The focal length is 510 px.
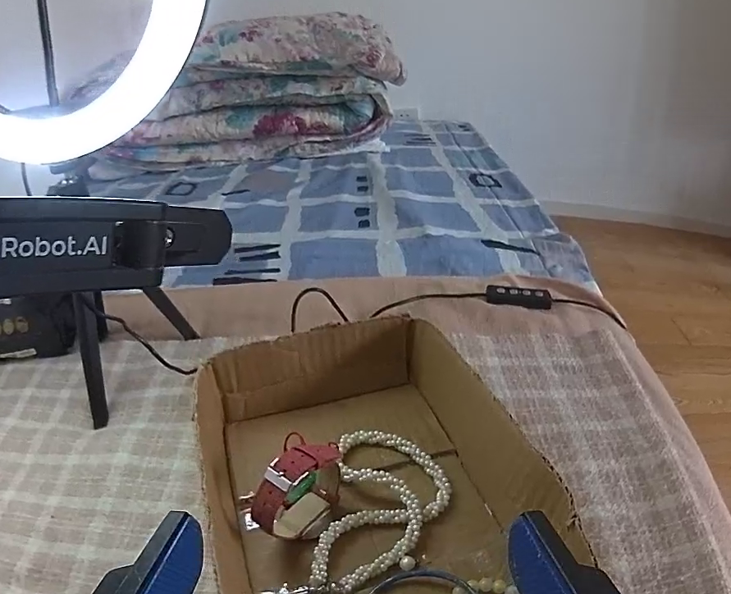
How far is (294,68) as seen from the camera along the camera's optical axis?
0.955 metres

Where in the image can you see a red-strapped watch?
(299, 496)

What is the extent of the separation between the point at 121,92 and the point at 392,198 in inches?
22.33

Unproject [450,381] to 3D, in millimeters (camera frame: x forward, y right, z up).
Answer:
(339, 59, -57)

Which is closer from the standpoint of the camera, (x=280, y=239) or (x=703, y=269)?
(x=280, y=239)

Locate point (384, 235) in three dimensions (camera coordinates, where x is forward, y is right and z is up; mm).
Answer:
(707, 26, 86)

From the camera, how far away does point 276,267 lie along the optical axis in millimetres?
619

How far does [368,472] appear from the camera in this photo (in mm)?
296

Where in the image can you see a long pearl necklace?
(407, 504)

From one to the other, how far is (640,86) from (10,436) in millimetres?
1795

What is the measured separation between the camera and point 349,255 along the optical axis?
645mm

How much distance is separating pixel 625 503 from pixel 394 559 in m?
0.161

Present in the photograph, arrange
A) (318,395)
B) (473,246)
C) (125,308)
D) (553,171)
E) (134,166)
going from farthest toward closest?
1. (553,171)
2. (134,166)
3. (473,246)
4. (125,308)
5. (318,395)

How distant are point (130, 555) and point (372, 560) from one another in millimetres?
154

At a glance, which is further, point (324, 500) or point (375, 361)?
point (375, 361)

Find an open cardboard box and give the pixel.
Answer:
(209, 463)

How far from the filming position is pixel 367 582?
0.806 ft

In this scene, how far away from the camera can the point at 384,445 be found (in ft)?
1.104

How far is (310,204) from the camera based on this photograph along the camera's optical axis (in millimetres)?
820

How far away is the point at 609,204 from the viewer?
5.318 feet
